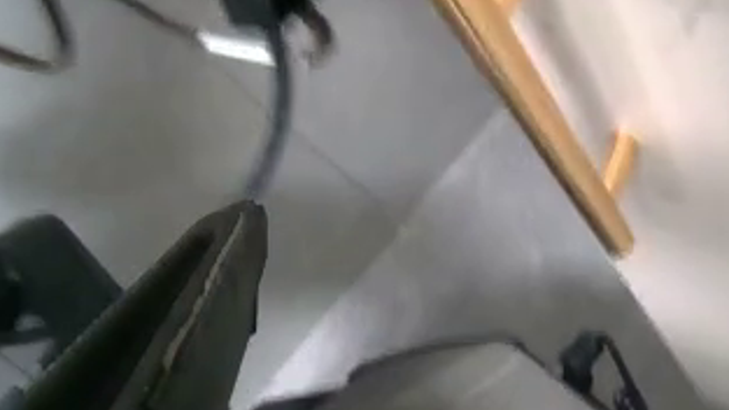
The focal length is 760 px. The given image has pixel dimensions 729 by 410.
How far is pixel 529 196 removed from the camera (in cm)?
90.8

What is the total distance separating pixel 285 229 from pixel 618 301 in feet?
1.290

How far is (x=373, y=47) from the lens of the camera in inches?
32.37

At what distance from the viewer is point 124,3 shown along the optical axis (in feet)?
2.216

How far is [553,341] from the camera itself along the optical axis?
84.1cm

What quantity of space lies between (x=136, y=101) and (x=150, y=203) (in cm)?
11.9

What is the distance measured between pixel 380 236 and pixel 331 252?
7.0 centimetres

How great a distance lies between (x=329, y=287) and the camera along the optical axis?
1006 millimetres

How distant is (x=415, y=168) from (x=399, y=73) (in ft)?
0.463

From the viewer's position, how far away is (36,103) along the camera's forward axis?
689 millimetres

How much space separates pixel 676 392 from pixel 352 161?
1.453 feet

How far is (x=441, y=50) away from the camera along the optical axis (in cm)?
87.5

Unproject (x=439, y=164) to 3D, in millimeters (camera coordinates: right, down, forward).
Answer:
(98, -52, 973)

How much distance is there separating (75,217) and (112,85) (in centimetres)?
14.5

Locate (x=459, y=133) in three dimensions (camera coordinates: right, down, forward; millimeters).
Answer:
(122, -90, 956)

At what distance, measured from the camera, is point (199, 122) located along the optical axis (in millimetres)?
779

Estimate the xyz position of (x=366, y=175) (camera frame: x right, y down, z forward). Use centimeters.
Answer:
(0.7, -3.5, 92.6)

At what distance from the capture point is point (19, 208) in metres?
0.746
